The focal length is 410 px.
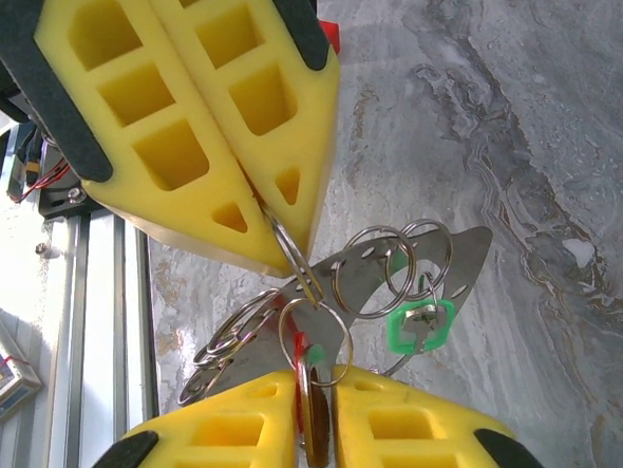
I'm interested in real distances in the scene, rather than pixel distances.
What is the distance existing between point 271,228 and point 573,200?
29.9cm

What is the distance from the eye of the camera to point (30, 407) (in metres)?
0.260

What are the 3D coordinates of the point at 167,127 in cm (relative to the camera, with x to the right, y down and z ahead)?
(-2.5, -1.8, 7.1)

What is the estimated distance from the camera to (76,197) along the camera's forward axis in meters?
0.337

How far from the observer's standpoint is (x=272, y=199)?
2.94 inches

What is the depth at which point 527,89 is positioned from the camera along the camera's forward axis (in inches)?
14.26

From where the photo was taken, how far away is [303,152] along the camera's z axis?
0.076 meters

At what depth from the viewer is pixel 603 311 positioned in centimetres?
25.2

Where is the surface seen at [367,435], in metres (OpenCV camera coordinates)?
(0.009, 0.031, 0.063)

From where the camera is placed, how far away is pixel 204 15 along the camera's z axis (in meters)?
0.071

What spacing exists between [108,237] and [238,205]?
29.5cm

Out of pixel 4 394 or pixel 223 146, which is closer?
pixel 223 146

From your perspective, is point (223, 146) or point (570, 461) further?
point (570, 461)

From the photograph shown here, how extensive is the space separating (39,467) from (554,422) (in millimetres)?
295

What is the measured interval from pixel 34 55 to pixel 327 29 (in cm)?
37.1

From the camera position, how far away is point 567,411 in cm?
22.6

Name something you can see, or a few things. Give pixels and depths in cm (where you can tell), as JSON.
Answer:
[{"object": "keys", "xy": [421, 329], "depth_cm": 13.0}, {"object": "keyring", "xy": [468, 254]}]
